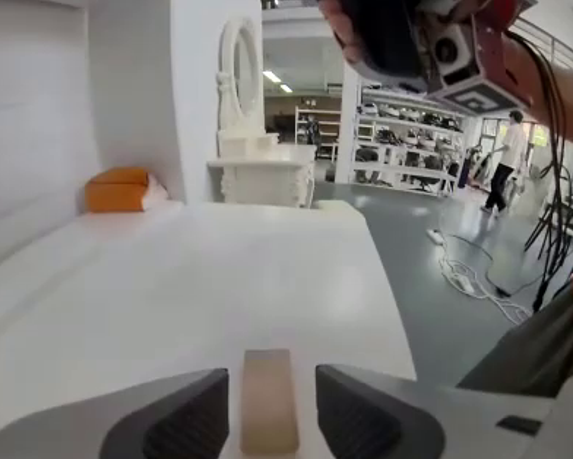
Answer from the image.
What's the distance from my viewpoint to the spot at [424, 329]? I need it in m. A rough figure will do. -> 0.89
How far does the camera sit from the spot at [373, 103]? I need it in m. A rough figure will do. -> 2.76
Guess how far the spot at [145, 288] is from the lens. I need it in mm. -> 185
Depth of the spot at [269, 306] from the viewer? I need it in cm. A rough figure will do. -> 18
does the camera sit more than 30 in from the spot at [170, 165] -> No.
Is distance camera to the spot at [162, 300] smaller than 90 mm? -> No.
